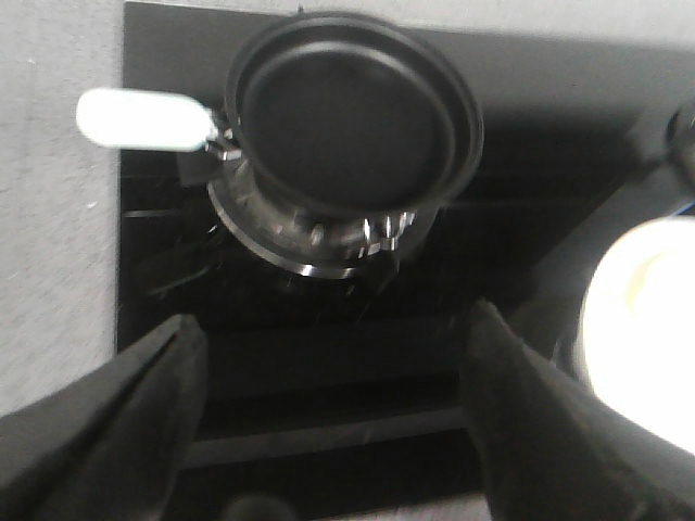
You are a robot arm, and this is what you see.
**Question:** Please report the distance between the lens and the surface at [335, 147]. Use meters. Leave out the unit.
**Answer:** 0.341

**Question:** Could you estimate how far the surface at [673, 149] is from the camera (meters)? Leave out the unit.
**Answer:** 0.510

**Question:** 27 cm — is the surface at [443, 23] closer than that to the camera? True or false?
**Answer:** false

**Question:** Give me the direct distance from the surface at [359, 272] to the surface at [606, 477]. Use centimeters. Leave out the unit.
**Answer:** 31.0

